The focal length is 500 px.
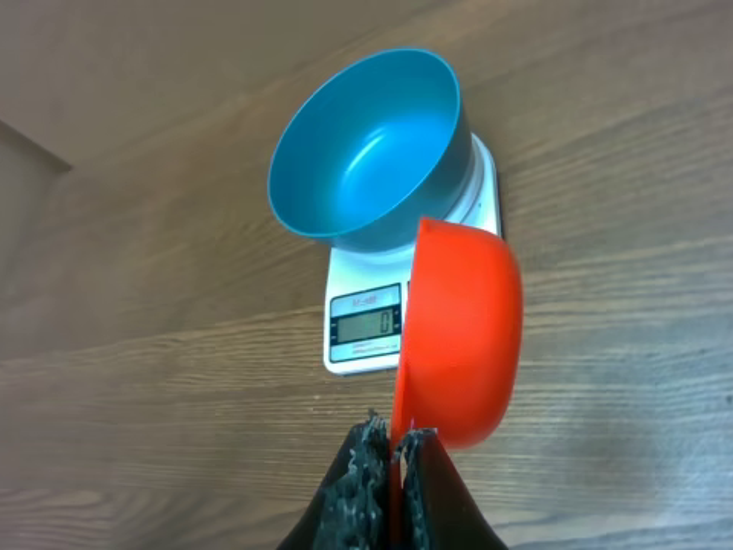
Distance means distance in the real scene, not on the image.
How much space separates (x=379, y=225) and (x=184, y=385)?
302 millimetres

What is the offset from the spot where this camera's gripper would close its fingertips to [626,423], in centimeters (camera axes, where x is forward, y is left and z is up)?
(18.6, -14.6, -5.4)

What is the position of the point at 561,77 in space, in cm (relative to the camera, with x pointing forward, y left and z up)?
(42.1, -17.1, 17.4)

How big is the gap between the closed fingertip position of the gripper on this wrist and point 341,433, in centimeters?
30.6

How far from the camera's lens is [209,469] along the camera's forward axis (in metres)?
0.443

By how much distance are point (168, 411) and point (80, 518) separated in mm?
135

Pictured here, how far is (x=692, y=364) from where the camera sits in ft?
0.900

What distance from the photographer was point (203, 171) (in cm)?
68.3

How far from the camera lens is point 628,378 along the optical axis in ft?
0.952

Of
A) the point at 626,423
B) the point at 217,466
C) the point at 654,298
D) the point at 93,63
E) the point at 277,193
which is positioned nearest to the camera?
the point at 626,423

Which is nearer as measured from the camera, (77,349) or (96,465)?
(96,465)

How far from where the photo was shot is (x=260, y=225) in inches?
22.05

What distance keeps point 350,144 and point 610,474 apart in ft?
1.063

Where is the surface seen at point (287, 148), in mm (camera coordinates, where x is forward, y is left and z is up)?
(418, 64, 105)

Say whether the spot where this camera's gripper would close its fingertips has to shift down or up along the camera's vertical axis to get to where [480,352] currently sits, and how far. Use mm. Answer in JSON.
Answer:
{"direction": "up", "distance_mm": 17}

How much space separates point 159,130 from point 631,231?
0.743 meters

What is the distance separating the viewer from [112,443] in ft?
1.746

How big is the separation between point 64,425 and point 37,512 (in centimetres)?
9.0

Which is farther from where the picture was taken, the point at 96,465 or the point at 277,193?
the point at 96,465

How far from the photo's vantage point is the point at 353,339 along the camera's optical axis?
1.301ft

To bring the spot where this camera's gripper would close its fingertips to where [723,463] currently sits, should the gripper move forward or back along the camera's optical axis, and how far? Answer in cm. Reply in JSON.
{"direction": "forward", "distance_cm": 15.3}

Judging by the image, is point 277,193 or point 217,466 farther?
point 217,466

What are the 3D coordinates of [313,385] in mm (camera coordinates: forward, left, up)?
(421, 43, -93)

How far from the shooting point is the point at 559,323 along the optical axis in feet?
1.077

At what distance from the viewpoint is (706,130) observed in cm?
32.9

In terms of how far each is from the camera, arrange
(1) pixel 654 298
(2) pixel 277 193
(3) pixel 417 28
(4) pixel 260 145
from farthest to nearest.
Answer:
(4) pixel 260 145
(3) pixel 417 28
(2) pixel 277 193
(1) pixel 654 298

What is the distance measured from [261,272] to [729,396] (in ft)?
1.348
